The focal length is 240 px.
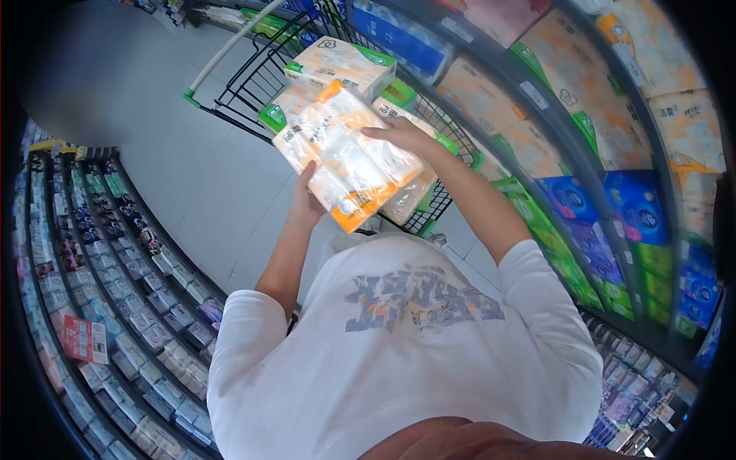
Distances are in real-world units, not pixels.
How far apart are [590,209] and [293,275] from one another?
3.398ft

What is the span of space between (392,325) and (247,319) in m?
0.192

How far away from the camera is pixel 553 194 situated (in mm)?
822

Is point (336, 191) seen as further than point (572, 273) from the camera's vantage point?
No

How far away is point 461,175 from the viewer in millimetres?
359

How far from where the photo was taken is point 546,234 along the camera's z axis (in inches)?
45.83

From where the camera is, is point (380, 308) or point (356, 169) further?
point (356, 169)

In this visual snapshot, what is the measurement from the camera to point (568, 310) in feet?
0.636

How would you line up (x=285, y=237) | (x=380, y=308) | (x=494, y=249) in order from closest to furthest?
1. (x=380, y=308)
2. (x=494, y=249)
3. (x=285, y=237)

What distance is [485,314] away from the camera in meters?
0.226

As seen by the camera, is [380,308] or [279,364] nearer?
[279,364]

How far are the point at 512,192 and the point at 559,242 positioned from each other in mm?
461

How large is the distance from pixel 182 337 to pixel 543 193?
6.591 feet

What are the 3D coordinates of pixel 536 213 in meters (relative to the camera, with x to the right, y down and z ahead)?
(0.907, -0.105, 1.087)

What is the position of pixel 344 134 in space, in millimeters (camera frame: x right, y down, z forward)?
(-58, -193, 436)

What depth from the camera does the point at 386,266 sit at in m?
0.348

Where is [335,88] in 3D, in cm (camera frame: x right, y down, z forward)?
(-8.1, -30.7, 42.9)

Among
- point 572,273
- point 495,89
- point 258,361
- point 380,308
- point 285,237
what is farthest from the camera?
point 572,273

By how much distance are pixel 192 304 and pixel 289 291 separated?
1.312 meters

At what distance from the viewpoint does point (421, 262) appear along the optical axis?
35.0 centimetres

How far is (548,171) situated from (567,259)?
82.1 cm

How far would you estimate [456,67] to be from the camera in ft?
1.991

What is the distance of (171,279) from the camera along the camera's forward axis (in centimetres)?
113.0
